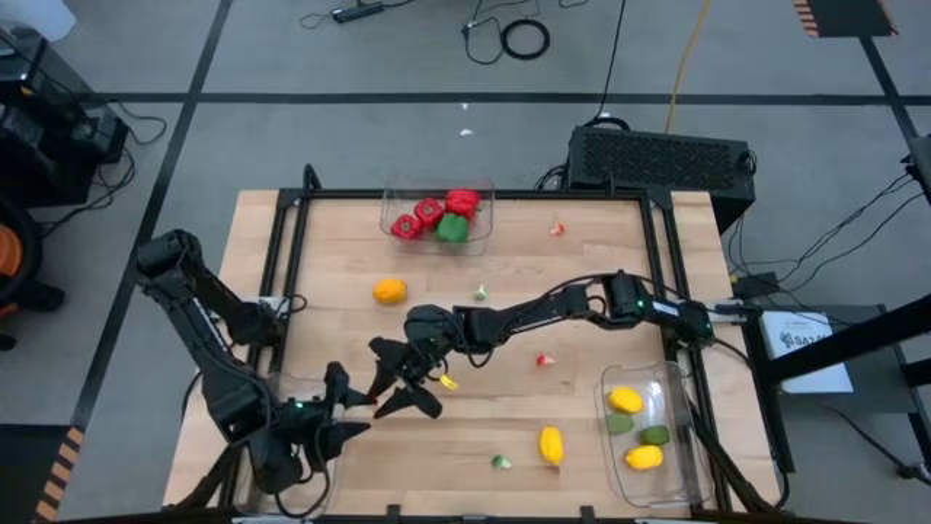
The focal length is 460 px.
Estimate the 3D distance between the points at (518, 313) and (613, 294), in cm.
15.6
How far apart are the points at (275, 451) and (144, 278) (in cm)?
30.4
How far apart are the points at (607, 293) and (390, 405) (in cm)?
41.2
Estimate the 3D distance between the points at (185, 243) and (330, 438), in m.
0.366
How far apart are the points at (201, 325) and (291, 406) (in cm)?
18.1
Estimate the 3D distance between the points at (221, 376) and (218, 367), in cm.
1.3
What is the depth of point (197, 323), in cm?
63.7
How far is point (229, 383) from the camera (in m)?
0.632
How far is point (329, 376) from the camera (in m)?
0.735
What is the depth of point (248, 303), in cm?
90.2
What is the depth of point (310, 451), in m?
0.700
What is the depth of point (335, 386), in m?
0.717
